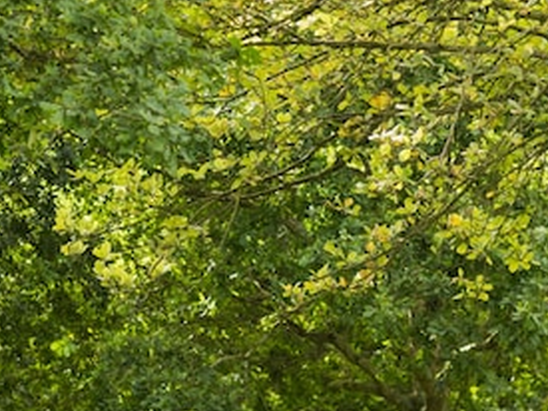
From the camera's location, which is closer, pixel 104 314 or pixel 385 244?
pixel 385 244

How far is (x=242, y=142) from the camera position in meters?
19.4

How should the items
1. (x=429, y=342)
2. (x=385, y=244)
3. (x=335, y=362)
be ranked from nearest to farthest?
(x=385, y=244), (x=429, y=342), (x=335, y=362)

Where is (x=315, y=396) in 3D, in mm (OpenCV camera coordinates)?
(700, 3184, 30147)

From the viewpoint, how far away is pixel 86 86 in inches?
584

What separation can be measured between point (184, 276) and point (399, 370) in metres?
4.53

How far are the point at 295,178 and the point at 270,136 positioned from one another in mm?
746

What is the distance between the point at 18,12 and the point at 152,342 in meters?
9.71

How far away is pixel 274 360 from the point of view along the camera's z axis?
27.7 meters

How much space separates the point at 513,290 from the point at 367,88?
6.72m

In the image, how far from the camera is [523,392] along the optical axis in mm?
28715

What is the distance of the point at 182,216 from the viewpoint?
14.4m

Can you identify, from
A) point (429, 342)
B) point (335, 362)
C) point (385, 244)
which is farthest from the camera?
point (335, 362)

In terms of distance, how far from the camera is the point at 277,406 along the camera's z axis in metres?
29.6

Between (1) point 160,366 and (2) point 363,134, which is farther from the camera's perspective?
(1) point 160,366

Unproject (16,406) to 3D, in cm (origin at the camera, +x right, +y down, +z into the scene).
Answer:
(-372, 290, 2615)

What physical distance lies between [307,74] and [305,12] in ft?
1.57

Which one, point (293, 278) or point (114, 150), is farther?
point (293, 278)

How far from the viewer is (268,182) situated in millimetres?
15411

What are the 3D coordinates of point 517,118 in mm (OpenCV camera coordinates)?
(1724, -614, 12812)

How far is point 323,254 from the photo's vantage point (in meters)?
20.9

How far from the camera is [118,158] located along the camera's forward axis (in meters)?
15.2

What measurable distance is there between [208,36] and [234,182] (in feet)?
4.03
